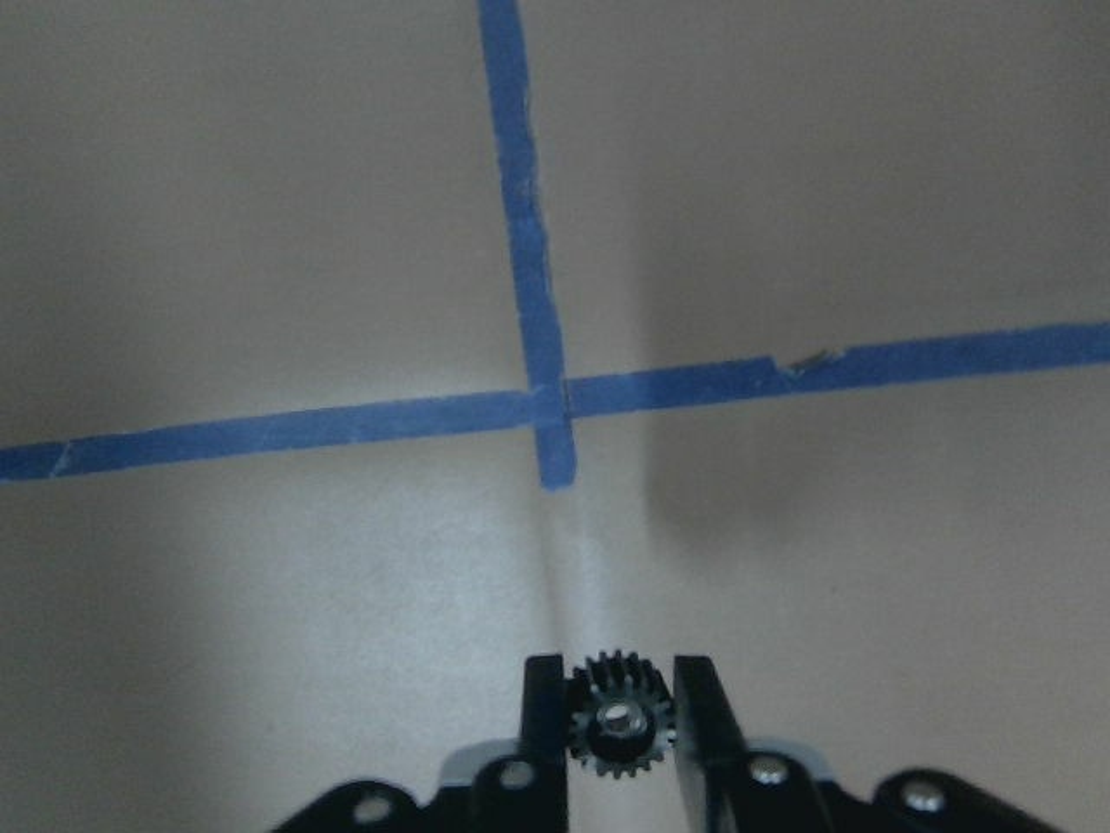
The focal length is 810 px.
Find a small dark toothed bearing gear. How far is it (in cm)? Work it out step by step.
Position in the image: (618, 698)
Edges: (618, 651), (623, 772)
Apparent size = sqrt((623 - 618)^2 + (772 - 651)^2) = 121 px
Physical size: about 2.2 cm
Distance from the camera = focal length * physical size / apparent size = 810 * 2.2 / 121 = 14.7 cm
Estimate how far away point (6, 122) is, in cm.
21.2
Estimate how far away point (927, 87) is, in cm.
17.8
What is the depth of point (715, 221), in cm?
19.0
